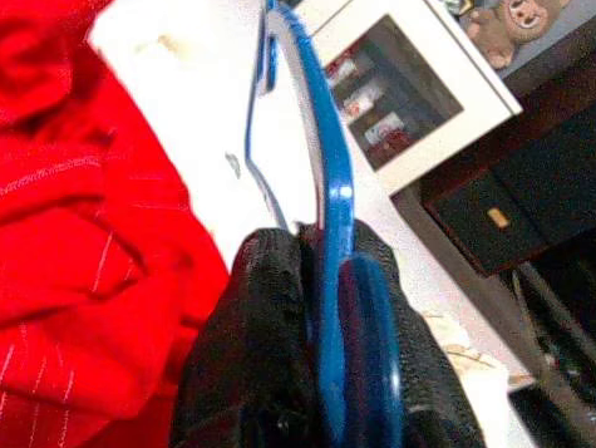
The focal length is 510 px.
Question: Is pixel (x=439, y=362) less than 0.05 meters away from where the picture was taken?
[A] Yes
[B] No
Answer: B

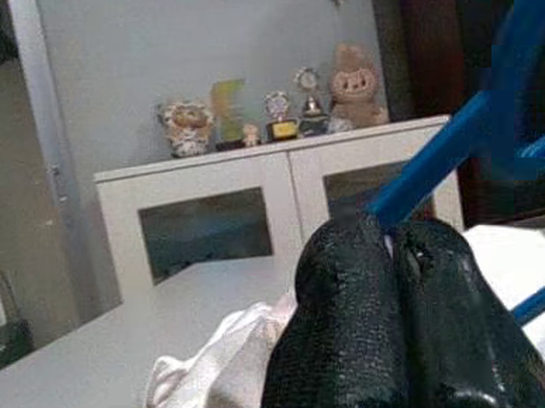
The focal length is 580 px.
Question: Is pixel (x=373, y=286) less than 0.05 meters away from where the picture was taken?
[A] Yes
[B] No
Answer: B

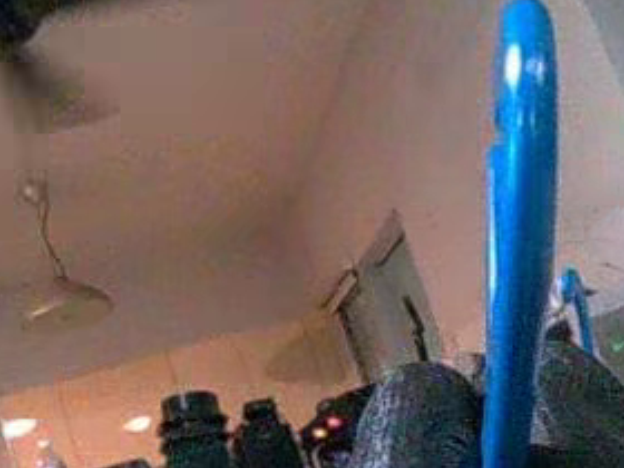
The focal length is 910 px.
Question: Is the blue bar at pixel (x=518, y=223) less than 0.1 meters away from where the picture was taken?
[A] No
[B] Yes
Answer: B

